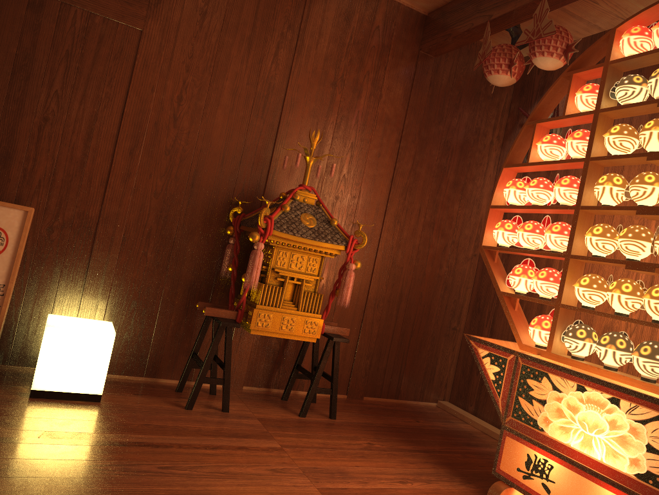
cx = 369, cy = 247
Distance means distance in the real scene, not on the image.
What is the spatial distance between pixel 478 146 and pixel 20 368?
3.03 meters

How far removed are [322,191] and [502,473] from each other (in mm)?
1865

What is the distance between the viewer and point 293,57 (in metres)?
3.31

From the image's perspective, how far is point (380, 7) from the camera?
3.55 m

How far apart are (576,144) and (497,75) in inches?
21.4

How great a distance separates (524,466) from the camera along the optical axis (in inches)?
91.8

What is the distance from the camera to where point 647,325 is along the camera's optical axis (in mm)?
2124

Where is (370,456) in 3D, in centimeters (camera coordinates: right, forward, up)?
(0, 261, -96)

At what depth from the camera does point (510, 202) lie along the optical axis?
9.72 feet

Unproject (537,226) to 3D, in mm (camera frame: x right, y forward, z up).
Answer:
(815, 2766, 102)

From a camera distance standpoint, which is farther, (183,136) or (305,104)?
(305,104)

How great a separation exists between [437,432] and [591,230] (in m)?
1.51

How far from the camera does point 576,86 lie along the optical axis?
8.97 feet

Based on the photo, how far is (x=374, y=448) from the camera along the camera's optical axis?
273 cm

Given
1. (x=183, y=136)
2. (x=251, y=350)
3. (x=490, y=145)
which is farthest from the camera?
(x=490, y=145)

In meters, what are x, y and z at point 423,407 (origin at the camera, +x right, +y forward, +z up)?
(0.36, 3.81, -1.07)

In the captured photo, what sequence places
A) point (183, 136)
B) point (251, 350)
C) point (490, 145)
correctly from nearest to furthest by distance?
point (183, 136)
point (251, 350)
point (490, 145)

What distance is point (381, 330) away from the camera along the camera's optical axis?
3.71 meters

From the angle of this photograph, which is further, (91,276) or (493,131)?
(493,131)

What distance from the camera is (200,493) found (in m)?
1.88

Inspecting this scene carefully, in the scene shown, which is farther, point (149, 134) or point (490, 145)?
point (490, 145)

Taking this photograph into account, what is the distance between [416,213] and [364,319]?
2.54ft

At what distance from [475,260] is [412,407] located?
111 centimetres
